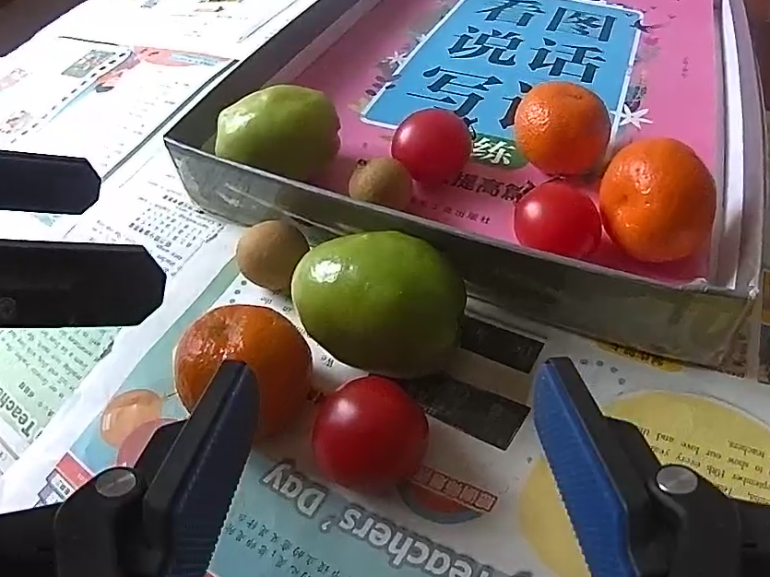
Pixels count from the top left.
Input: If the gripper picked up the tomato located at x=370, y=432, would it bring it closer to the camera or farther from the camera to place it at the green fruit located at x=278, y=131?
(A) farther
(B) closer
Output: A
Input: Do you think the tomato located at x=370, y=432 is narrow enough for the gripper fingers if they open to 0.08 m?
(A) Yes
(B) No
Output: A
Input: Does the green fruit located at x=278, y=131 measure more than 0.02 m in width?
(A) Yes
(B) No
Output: A
